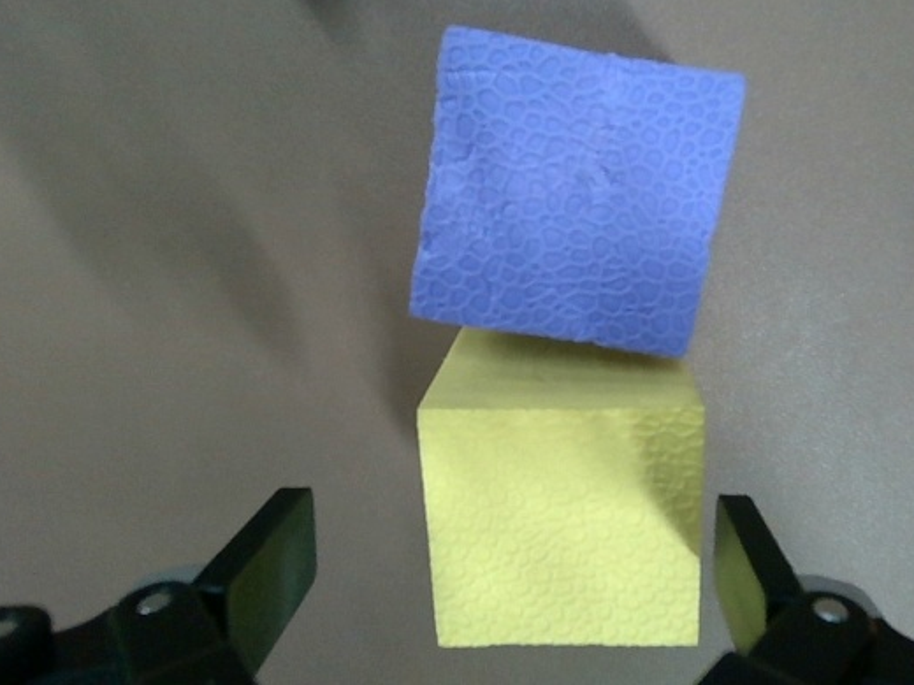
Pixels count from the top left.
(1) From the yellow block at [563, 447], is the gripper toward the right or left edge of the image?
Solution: left
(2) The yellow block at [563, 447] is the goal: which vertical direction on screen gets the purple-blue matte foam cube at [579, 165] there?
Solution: down
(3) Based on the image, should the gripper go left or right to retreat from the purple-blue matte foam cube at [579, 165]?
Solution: left
